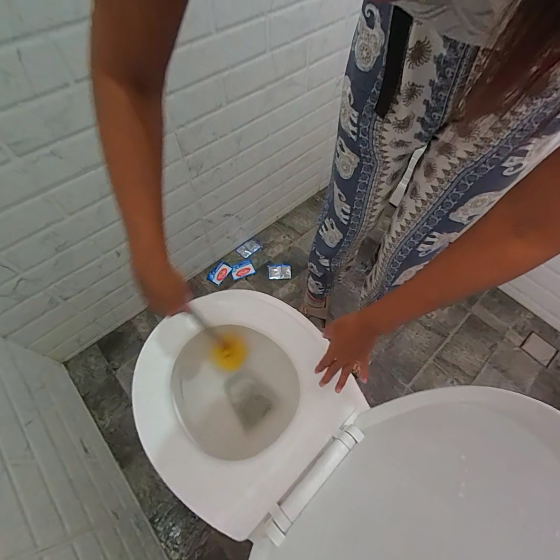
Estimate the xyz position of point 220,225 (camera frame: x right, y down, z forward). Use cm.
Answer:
(-20.8, -19.1, 104.2)

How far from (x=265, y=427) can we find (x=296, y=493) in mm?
314

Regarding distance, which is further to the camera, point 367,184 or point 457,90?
point 367,184

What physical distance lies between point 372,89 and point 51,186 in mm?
612

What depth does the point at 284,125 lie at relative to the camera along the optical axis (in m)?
0.95

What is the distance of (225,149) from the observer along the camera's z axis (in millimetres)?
835

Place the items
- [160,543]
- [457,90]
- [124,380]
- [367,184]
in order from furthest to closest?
1. [124,380]
2. [160,543]
3. [367,184]
4. [457,90]

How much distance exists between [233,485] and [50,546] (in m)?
0.29

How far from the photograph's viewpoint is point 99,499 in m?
0.64

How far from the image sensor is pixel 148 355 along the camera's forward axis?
0.57 m

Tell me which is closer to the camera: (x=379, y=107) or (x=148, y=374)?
(x=379, y=107)

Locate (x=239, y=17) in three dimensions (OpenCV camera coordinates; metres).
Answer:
(-0.086, -0.554, 0.629)

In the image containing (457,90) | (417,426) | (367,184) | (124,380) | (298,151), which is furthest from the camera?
(298,151)

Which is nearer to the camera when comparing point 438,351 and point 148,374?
point 148,374

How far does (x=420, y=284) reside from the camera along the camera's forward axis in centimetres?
36.4

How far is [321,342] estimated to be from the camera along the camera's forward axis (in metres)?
0.60

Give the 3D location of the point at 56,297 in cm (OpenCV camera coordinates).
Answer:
(-57.2, 4.4, 76.3)

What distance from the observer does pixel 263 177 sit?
3.397 feet

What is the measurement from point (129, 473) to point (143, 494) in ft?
0.21

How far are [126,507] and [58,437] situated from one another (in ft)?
0.75

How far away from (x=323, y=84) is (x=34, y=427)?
1167 millimetres

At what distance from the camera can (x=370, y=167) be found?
1.689 feet

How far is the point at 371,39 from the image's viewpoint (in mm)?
403
